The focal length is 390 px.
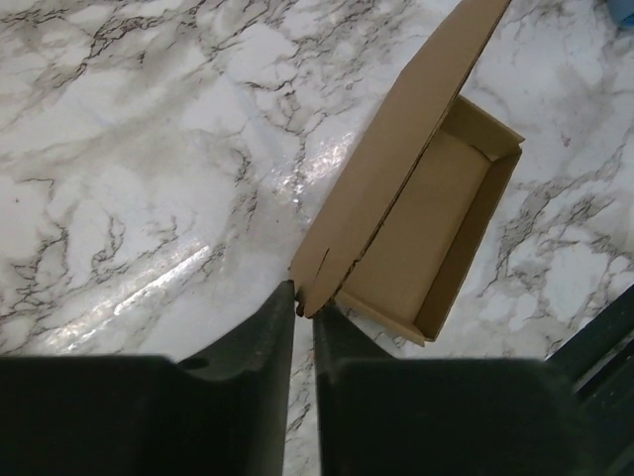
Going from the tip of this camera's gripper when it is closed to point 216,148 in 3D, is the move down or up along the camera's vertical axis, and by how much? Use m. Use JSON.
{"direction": "up", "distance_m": 0.072}

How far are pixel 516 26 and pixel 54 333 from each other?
1.121ft

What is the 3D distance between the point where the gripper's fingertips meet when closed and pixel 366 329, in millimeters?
92

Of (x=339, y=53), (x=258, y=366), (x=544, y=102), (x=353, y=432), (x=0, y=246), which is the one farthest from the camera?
(x=544, y=102)

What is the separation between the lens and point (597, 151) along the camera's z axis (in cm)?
26.8

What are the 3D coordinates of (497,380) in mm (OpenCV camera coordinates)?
(15, 11, 32)

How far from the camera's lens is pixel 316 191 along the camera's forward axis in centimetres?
22.9

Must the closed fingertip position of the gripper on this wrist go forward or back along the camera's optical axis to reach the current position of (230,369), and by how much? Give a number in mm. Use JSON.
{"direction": "back", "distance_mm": 80}

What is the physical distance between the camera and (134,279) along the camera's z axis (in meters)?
0.206

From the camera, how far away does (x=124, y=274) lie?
20.6cm

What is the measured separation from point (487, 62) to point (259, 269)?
20.4cm

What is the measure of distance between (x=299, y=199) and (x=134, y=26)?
13.5 cm

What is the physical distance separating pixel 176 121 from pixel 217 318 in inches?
4.43

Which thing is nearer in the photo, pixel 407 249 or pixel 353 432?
pixel 353 432

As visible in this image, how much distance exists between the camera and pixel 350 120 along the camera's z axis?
0.775 ft

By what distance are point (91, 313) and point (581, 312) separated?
0.978ft

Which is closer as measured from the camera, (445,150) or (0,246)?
(0,246)

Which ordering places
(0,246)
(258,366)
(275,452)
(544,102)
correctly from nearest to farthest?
1. (258,366)
2. (275,452)
3. (0,246)
4. (544,102)

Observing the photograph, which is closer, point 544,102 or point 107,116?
point 107,116

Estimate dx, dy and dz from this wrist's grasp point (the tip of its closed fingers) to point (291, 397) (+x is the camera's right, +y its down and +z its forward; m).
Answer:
(-0.009, 0.068, 0.067)

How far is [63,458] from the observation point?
28mm

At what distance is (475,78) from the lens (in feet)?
0.838

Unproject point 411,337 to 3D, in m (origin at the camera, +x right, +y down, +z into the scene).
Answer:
(0.049, 0.051, 0.207)

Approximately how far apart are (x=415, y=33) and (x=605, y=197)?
0.566ft

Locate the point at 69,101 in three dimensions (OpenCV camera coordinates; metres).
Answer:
(-0.135, -0.076, 0.208)

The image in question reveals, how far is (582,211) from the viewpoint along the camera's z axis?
262mm

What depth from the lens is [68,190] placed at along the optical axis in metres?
0.204
